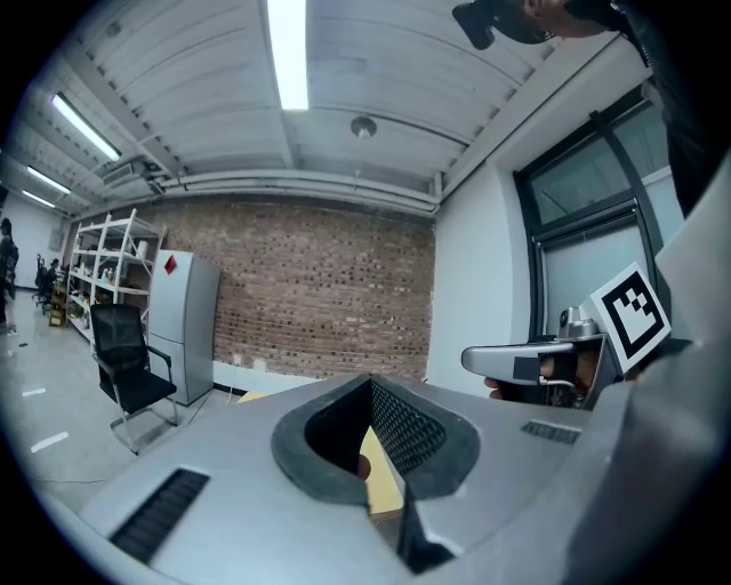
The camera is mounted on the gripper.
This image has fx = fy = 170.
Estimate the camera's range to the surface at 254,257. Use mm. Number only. 1773
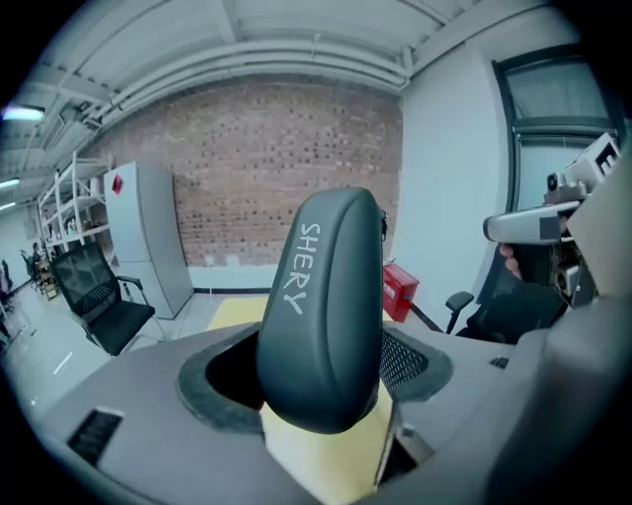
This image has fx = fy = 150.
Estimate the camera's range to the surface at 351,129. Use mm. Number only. 1325
